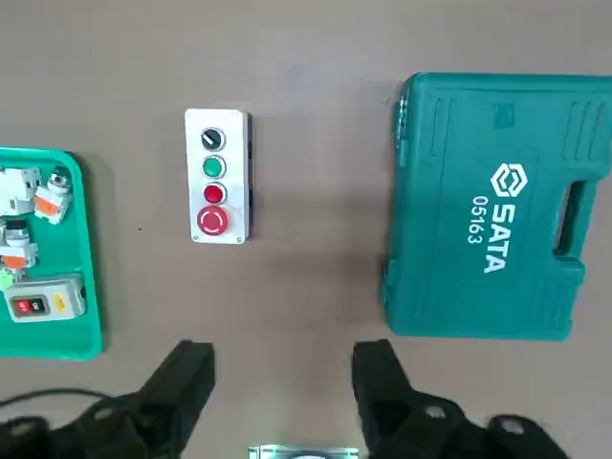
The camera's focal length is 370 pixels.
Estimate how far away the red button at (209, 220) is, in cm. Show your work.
Real size ≈ 3.7 cm
Endpoints: (197, 220), (227, 220)
Size in pixels = 227 - 197 = 30 px
Depth = focal length × real size / size in pixels = 370 × 3.7 / 30 = 45.6 cm
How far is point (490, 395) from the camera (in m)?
0.621
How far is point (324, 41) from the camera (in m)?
0.482
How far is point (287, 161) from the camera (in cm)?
52.5
